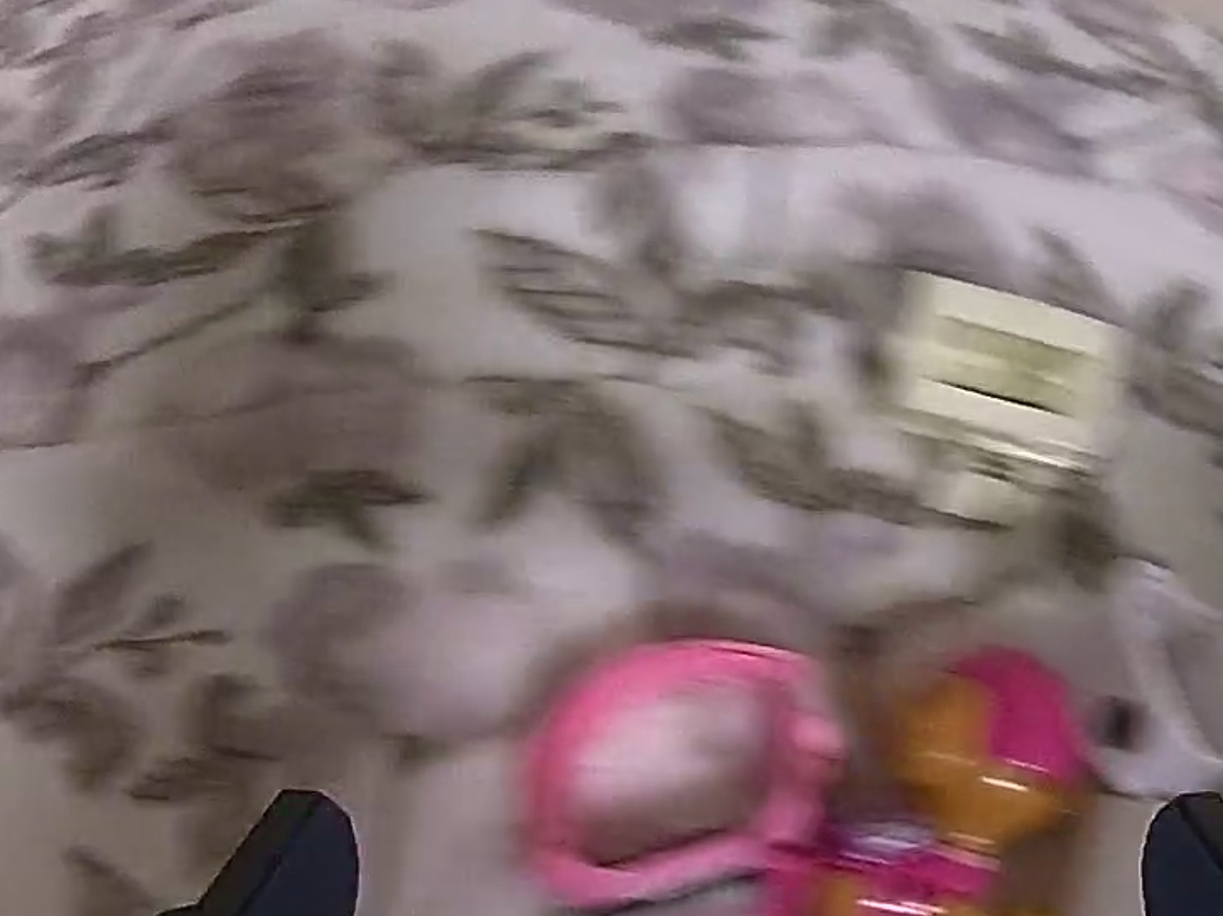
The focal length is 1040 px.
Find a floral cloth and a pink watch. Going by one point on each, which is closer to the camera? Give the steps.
Floral cloth: at (161, 299), depth ~ 24.4 cm
Pink watch: at (808, 748), depth ~ 20.5 cm
Comparison: 20.5 < 24.4
Closer: pink watch
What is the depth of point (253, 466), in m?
0.226
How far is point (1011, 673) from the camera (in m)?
0.197
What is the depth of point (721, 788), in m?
0.213
